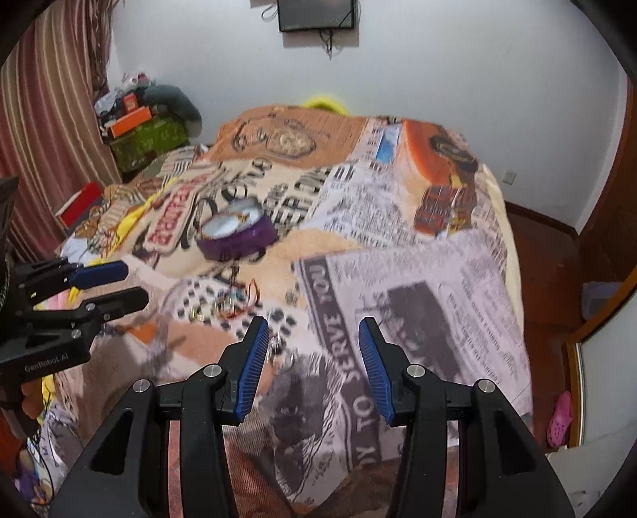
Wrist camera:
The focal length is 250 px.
Q1. What's the depth to the spot at pixel (446, 403)? Answer in centimeters. Use a full sentence.
A1. The spot at pixel (446, 403) has a depth from the camera of 5.8 centimeters.

Q2. closer to camera: the spot at pixel (407, 416) or the spot at pixel (253, 456)? Use a full sentence.
A2. Between the spot at pixel (407, 416) and the spot at pixel (253, 456), the one closer to the camera is the spot at pixel (407, 416).

Q3. how far behind the spot at pixel (247, 372), depth-wise, is the spot at pixel (501, 263)? Answer in centimeters. Use a full sentence.
A3. Behind the spot at pixel (247, 372), at a greater camera distance, sits the spot at pixel (501, 263), by 23.2 centimeters.

Q4. what depth is the spot at pixel (333, 173) at
Answer in centimeters. Use a full sentence.
A4. The depth at the spot at pixel (333, 173) is 41.9 centimeters.

Q5. In this picture, how far from the camera is the spot at pixel (387, 414)? Answer in centimeters. Use a full sentence.
A5. The camera is separated from the spot at pixel (387, 414) by 6.4 centimeters.

